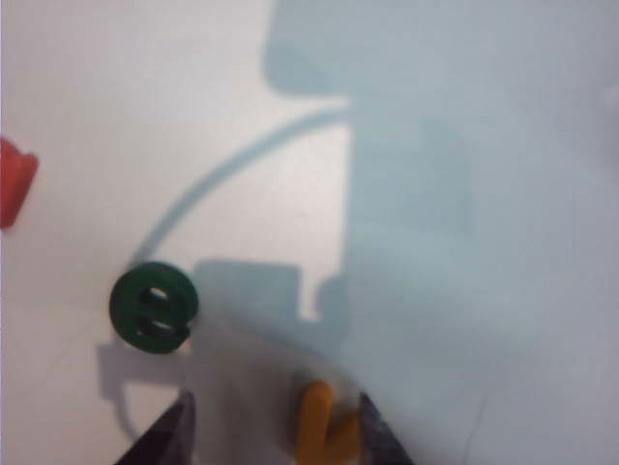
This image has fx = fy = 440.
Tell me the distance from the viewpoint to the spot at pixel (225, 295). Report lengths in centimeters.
11.6 cm from the camera.

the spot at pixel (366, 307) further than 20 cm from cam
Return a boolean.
false

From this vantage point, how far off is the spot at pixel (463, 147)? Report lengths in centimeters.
Depth: 9.8 cm.

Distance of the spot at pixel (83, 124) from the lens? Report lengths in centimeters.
Maybe 11.2 cm.

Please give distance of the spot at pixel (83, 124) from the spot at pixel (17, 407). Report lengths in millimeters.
Around 93 mm, point to point.

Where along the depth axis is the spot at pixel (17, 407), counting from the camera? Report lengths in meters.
The camera is 0.138 m from the spot at pixel (17, 407).

